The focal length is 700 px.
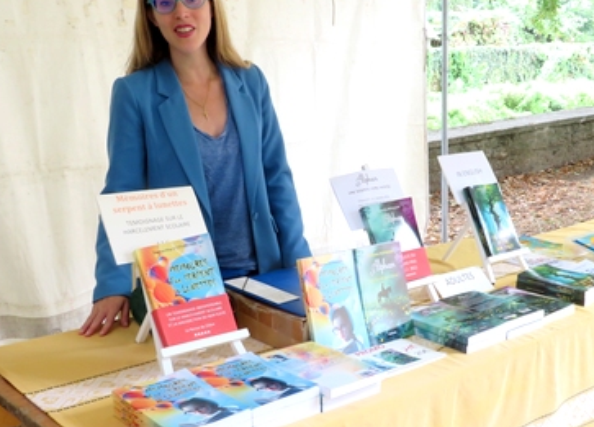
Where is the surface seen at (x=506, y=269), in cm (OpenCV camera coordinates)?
(70, 19, 228)

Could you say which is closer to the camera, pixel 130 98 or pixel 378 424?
pixel 378 424

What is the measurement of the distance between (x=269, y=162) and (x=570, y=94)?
12.2 meters

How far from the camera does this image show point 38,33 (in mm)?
3155

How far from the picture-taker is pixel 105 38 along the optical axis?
3348 mm

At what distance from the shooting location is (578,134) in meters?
8.74

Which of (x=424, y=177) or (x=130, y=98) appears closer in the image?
(x=130, y=98)

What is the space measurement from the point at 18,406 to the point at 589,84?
1529 centimetres

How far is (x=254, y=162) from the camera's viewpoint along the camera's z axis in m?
2.00

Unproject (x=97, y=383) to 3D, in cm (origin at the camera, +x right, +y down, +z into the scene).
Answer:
(-43, 37, 153)

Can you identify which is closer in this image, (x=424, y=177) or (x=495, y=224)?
(x=495, y=224)

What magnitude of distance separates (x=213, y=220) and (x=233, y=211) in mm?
60

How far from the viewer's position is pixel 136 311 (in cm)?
180

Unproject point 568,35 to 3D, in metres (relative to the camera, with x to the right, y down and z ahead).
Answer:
(6.99, -4.59, 17.66)

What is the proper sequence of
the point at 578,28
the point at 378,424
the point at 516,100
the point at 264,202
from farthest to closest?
the point at 578,28 > the point at 516,100 > the point at 264,202 > the point at 378,424

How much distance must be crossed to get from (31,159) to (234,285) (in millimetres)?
1748

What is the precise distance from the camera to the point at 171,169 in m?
1.90

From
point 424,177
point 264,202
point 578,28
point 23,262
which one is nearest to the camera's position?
point 264,202

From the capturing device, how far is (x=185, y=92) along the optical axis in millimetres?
1968

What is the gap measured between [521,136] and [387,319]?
6937mm

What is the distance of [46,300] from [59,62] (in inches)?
42.7

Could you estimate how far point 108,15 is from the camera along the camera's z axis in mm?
3337

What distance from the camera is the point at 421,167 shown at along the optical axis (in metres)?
4.69
